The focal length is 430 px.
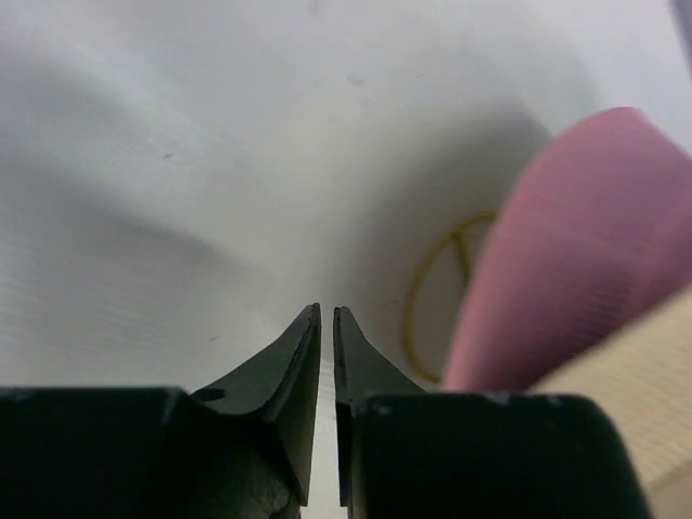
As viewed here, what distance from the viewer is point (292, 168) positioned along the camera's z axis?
0.233 m

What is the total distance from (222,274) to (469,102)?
0.206m

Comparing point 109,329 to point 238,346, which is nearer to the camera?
point 109,329

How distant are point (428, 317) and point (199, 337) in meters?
0.172

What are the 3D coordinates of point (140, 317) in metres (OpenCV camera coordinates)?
(-0.100, 0.026, 0.207)

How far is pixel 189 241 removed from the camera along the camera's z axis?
0.211 metres

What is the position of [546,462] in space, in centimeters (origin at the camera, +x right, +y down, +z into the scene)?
(1.4, 1.4, 3.0)

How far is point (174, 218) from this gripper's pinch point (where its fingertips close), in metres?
0.102

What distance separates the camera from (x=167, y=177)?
7.80 inches

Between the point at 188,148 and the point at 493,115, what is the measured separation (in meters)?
0.222

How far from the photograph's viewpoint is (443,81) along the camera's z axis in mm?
278

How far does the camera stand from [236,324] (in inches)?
9.31

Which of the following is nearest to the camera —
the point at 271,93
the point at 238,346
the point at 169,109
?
the point at 169,109

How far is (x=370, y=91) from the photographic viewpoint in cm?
24.9

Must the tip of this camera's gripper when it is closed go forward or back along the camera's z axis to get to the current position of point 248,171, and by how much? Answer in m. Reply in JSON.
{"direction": "forward", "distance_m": 0.070}

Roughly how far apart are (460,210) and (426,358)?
0.384 ft

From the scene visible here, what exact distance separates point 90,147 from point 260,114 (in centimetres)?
7.9

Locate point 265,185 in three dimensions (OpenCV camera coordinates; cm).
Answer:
(-4.2, -4.2, 22.6)

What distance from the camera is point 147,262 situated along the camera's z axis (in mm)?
202

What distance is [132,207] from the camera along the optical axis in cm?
19.3

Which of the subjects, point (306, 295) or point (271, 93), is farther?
point (306, 295)

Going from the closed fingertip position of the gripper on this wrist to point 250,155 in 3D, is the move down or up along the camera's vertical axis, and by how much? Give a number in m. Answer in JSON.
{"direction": "up", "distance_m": 0.073}

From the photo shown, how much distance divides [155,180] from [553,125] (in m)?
0.318

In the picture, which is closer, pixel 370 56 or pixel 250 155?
pixel 250 155

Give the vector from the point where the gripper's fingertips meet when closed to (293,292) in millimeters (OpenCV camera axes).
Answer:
(-25, 0, 103)

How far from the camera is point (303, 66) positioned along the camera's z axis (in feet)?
0.728

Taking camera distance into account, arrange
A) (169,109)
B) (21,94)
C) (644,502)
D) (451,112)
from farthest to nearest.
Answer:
(451,112) > (169,109) > (21,94) > (644,502)
